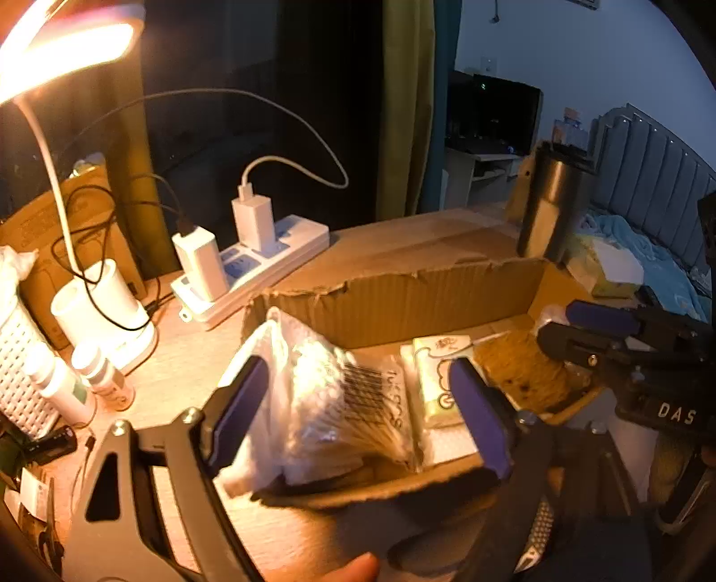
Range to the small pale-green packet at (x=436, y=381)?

0.163 meters

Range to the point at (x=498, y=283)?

0.211 meters

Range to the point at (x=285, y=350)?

0.151 meters

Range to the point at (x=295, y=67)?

0.562 meters

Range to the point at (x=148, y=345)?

0.197 meters

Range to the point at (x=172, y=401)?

0.170 meters

